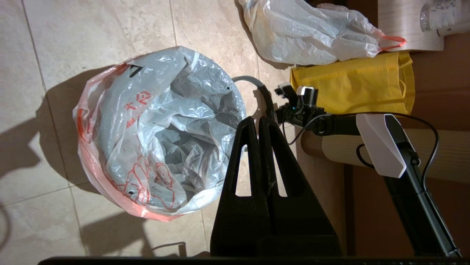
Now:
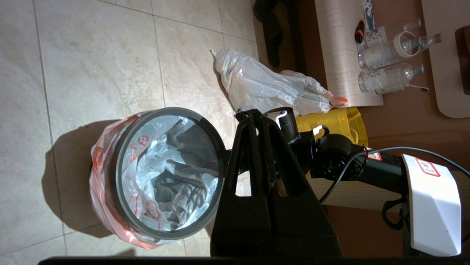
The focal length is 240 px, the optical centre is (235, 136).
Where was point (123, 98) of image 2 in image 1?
[125, 34]
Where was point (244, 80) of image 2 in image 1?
[272, 15]
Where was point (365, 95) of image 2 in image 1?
[425, 36]
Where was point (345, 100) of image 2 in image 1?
[402, 40]
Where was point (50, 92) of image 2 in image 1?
[34, 22]
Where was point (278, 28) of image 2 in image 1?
out of view
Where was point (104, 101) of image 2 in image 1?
[102, 36]
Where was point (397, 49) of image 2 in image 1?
out of view
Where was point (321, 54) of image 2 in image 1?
out of view
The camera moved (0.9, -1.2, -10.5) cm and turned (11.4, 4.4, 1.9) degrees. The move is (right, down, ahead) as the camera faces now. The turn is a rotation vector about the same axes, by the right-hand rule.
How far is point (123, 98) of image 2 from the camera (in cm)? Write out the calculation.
Match in image 1: (125, 34)
Lens distortion: small
Corrected for the turn = (125, 34) rotated by (-11.4, -4.4, -1.9) degrees = (107, 88)
Shift in x = 107 − 123 = -16 px
Pixels from centre = 107 − 235 = -128 px
Depth = (focal length × move right − pixels from centre × move ahead) / shift = (240 × 0.9 − (-128) × (-10.5)) / (-16) = (216 − 1344) / (-16) = -1128 / (-16) = 70.5 cm
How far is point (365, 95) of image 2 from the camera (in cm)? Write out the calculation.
Match in image 1: (425, 36)
Lens distortion: small
Corrected for the turn = (425, 36) rotated by (-11.4, -4.4, -1.9) degrees = (385, 87)
Shift in x = 385 − 365 = 20 px
Pixels from centre = 385 − 235 = 150 px
Depth = (focal length × move right − pixels from centre × move ahead) / shift = (240 × 0.9 − 150 × (-10.5)) / 20 = (216 − (-1575)) / 20 = 1791 / 20 = 89.5 cm
